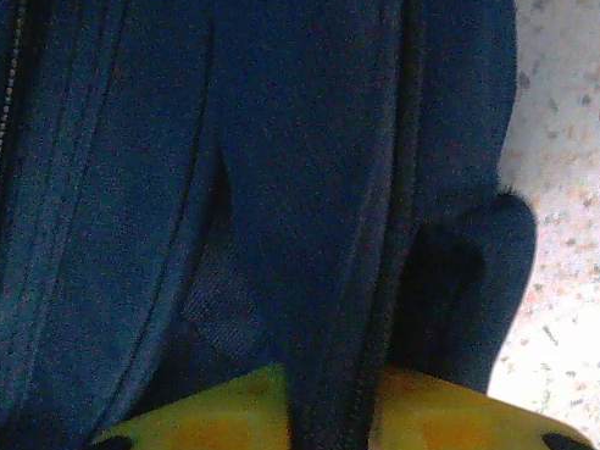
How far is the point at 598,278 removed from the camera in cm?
10.4

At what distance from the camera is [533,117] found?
97mm

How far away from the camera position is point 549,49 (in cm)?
9.1

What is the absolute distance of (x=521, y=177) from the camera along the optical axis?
0.10 meters

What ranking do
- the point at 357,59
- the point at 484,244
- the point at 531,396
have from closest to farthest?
1. the point at 357,59
2. the point at 484,244
3. the point at 531,396

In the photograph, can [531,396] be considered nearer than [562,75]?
No

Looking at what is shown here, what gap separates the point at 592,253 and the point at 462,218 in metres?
0.03

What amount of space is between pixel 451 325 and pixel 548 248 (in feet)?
0.10

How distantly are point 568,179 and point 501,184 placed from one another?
0.01 m

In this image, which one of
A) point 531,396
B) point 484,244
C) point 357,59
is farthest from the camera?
point 531,396

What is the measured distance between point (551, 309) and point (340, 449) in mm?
65

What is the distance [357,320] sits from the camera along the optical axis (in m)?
0.08

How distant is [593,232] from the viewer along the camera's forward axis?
0.331 feet

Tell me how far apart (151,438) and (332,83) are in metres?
0.06

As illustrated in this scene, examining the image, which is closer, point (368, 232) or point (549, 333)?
point (368, 232)

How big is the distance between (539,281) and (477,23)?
61 mm

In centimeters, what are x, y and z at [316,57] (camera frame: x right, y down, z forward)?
(0.3, -2.7, 7.6)

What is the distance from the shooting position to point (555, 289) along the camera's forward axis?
0.11 m

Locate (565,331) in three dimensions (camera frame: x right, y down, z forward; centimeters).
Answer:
(6.4, 2.6, 11.2)

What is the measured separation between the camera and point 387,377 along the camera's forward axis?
0.08m

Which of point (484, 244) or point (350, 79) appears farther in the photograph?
point (484, 244)

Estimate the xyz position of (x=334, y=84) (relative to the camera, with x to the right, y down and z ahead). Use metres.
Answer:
(0.006, -0.022, 0.076)

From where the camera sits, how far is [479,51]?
9.0 centimetres
